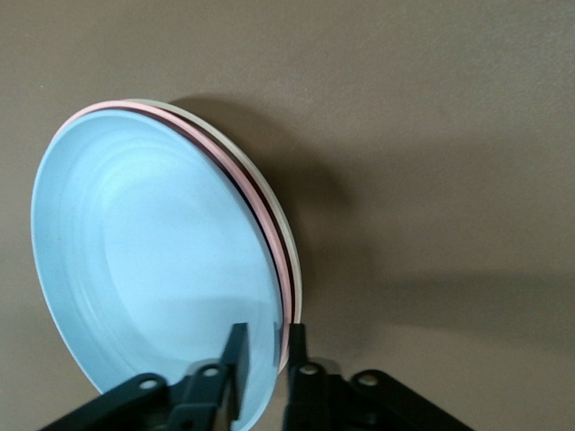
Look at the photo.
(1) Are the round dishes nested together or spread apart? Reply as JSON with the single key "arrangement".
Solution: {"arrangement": "nested together"}
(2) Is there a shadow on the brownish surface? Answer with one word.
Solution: Yes
(3) Is the spot at (529, 297) in excess of 100 mm from the lens?
Solution: Yes.
(4) Which of the spot at (198, 330) or the spot at (274, 297) is the shorter distance from the camera?
Solution: The spot at (274, 297).
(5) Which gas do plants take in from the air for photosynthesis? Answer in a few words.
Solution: Carbon dioxide
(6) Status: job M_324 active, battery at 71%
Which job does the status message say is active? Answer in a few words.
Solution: Job M_324
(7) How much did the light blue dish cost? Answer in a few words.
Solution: Can't tell from the photo.
